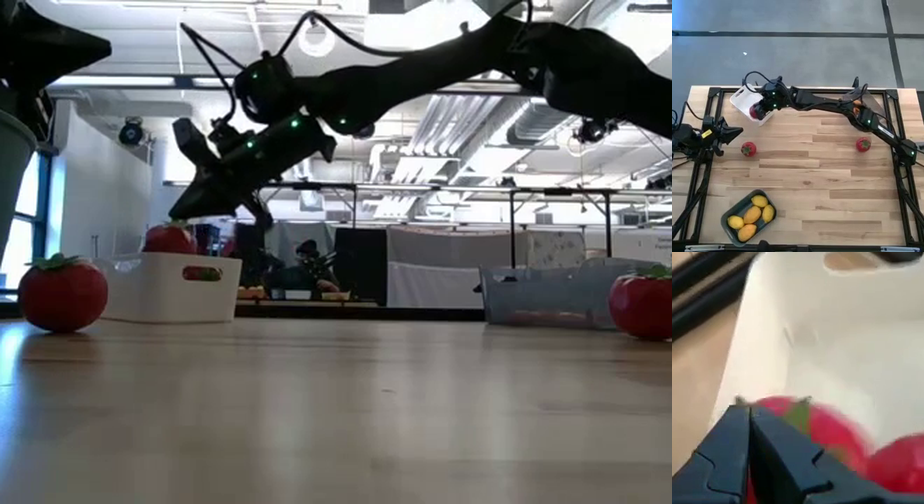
Q1. Estimate the camera's range to pixel x=714, y=481.
A) 3.2 cm B) 11.9 cm C) 23.0 cm D) 6.2 cm
A1. D)

Q2. Camera-to-pixel x=718, y=303 range?
A) 50.5 cm B) 32.8 cm C) 77.8 cm
A2. B)

Q3. Camera-to-pixel x=858, y=359 range?
A) 56.3 cm B) 26.9 cm
A3. B)

Q4. What distance is pixel x=814, y=298 from the camera at?
A) 15.4 cm B) 8.8 cm C) 47.0 cm D) 26.9 cm
A4. D)

Q5. Depth estimate for pixel x=803, y=294, please.
A) 47.9 cm B) 86.2 cm C) 14.7 cm D) 26.6 cm
A5. D)

Q6. Could you work out the distance between pixel x=858, y=359 and pixel x=714, y=481?
A) 12.6 cm B) 21.6 cm
A6. B)

